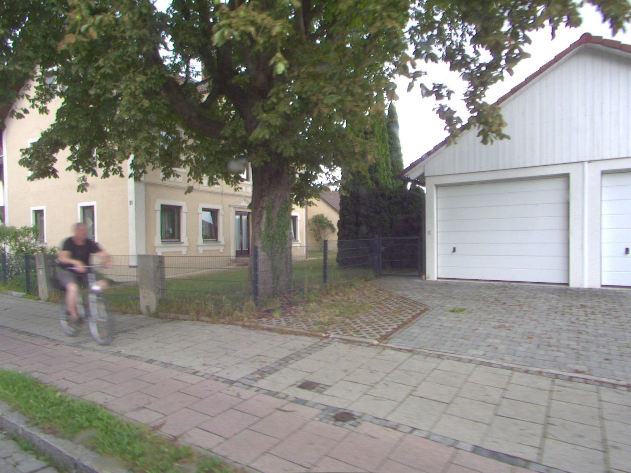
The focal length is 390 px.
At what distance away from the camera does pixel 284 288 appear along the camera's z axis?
778 cm

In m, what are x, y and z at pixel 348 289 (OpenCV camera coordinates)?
(0.73, 1.13, 8.59)

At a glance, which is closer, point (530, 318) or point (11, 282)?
point (530, 318)

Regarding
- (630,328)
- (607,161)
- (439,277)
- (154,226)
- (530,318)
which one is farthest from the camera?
(154,226)

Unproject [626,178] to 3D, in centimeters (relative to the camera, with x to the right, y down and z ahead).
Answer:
(614, -110, 744)

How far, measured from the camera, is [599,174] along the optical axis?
24.7 ft

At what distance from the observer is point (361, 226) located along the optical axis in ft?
46.1

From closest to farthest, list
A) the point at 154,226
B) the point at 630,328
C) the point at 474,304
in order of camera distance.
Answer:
the point at 630,328
the point at 474,304
the point at 154,226

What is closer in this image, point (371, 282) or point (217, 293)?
point (217, 293)

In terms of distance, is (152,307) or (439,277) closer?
(152,307)

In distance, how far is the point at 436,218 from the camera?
9485mm

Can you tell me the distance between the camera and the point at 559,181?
807cm

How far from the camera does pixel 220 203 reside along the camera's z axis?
1719 centimetres

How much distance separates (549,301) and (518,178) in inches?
113

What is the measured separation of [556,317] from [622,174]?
3800 mm

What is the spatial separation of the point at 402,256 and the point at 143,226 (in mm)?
9166

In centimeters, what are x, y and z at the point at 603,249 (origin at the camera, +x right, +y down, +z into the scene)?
(583, 26, 760)

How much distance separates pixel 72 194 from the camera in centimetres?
1585

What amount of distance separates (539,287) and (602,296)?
3.90ft

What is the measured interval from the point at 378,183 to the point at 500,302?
28.4 feet

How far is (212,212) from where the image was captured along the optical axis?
57.5 ft

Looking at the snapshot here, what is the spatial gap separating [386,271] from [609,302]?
6327 millimetres

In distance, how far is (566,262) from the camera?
7972mm
